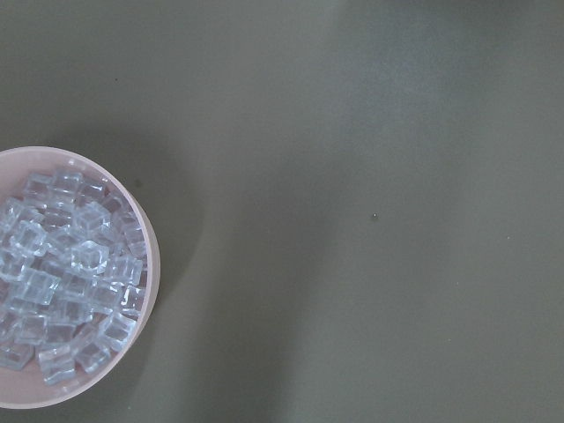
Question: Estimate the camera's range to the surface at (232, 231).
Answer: It's 40.0 centimetres away.

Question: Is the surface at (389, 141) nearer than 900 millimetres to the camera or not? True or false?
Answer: True

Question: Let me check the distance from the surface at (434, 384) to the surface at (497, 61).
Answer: The distance is about 31.6 centimetres.

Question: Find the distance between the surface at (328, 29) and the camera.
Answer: About 41.6 centimetres from the camera.

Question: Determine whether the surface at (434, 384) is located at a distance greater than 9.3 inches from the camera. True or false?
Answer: True

